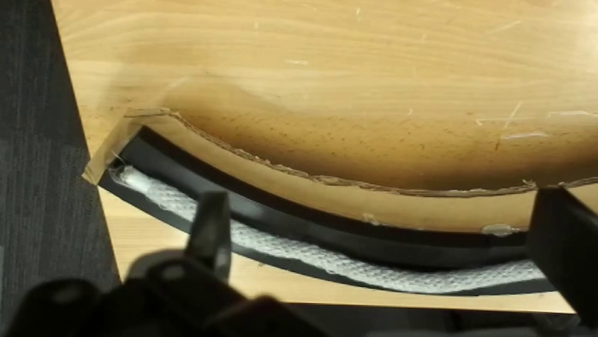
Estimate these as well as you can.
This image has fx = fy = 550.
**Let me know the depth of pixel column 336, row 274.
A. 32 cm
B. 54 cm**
B

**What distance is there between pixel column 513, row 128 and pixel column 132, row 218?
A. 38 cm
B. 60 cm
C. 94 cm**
A

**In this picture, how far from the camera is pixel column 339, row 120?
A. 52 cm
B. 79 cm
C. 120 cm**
A

